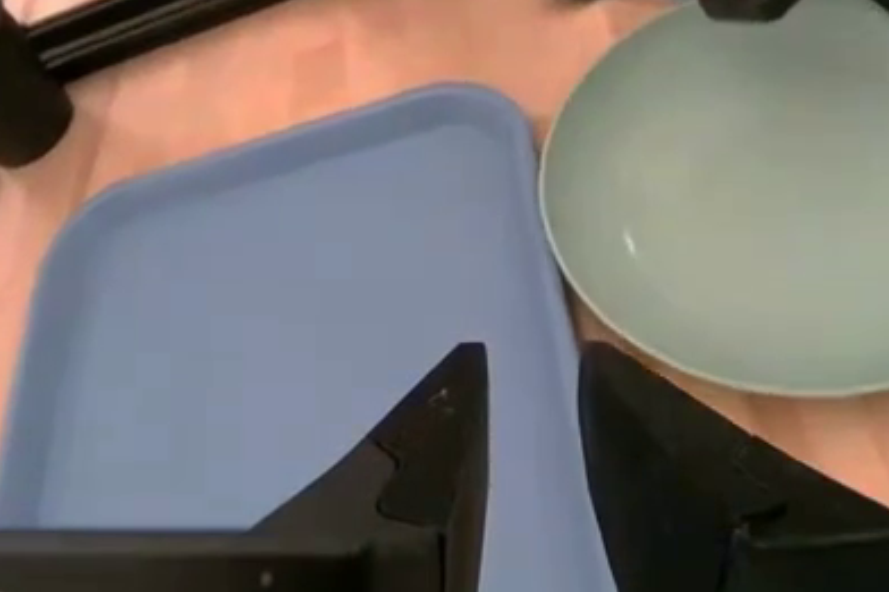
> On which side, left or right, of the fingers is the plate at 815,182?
Right, that's it.
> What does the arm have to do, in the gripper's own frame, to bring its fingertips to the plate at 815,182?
Shift 174 mm to the right, 39 mm down and 283 mm forward.
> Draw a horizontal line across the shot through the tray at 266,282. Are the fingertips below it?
Yes.
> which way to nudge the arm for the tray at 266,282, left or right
The tray at 266,282? left.
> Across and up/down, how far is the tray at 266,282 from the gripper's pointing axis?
The alignment correction needed for the tray at 266,282 in the gripper's own frame is 137 mm to the left and 117 mm down.
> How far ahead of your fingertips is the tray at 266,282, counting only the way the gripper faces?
Estimated 333 mm.
